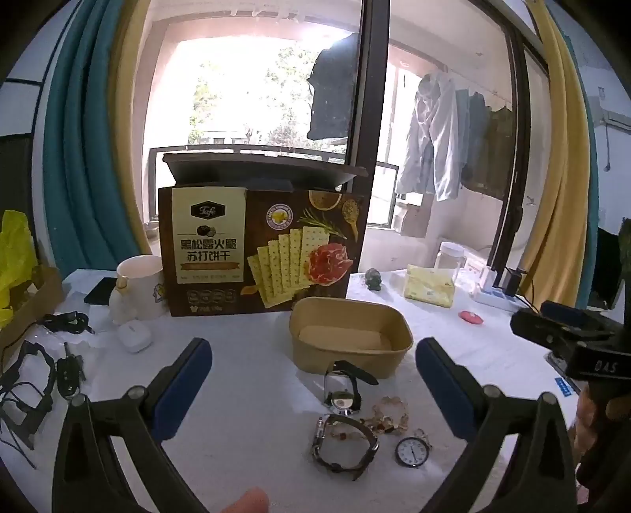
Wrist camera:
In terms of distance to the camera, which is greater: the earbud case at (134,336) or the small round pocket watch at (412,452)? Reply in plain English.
Between the earbud case at (134,336) and the small round pocket watch at (412,452), the more distant from the lens is the earbud case.

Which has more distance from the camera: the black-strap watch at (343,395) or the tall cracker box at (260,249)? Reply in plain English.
In this photo, of the tall cracker box at (260,249) and the black-strap watch at (343,395), the more distant one is the tall cracker box.

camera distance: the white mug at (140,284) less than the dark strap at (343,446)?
nope

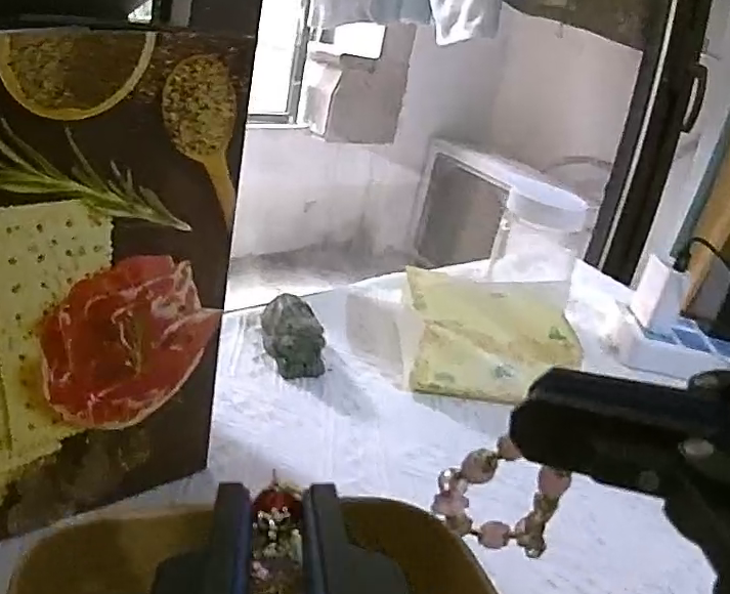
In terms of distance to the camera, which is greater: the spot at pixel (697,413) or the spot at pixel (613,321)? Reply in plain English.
Between the spot at pixel (697,413) and the spot at pixel (613,321), the more distant from the lens is the spot at pixel (613,321).

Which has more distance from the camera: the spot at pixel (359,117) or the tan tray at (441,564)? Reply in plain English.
In this photo, of the tan tray at (441,564) and the spot at pixel (359,117), the more distant one is the spot at pixel (359,117).

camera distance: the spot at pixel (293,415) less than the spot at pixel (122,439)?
nope

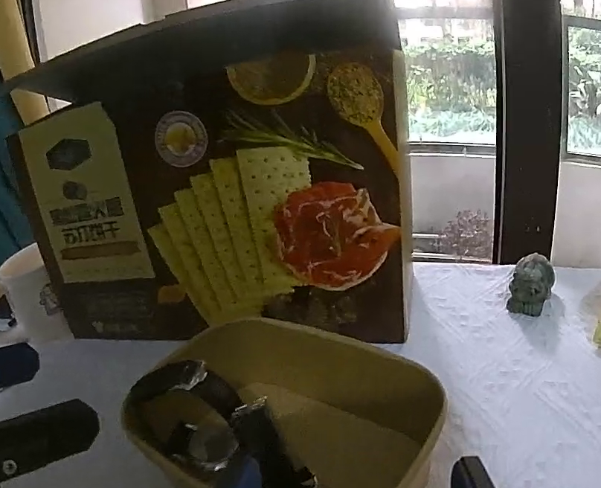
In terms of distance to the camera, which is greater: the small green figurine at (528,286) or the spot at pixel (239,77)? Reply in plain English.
Between the small green figurine at (528,286) and the spot at pixel (239,77), the more distant from the lens is the small green figurine at (528,286).

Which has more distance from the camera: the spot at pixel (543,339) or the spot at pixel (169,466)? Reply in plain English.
In this photo, of the spot at pixel (169,466) and the spot at pixel (543,339), the more distant one is the spot at pixel (543,339).

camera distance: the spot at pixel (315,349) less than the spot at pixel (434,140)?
yep

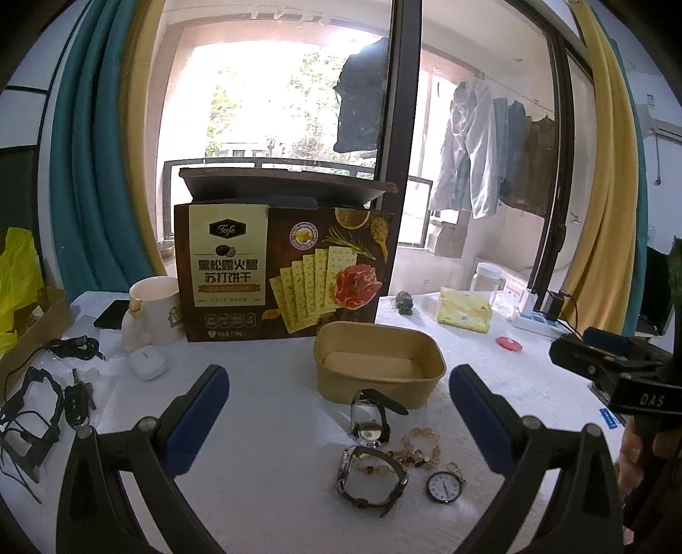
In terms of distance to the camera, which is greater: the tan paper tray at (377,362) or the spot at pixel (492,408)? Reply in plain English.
Between the tan paper tray at (377,362) and the spot at pixel (492,408), the more distant from the lens is the tan paper tray at (377,362).

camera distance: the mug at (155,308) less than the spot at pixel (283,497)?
nope

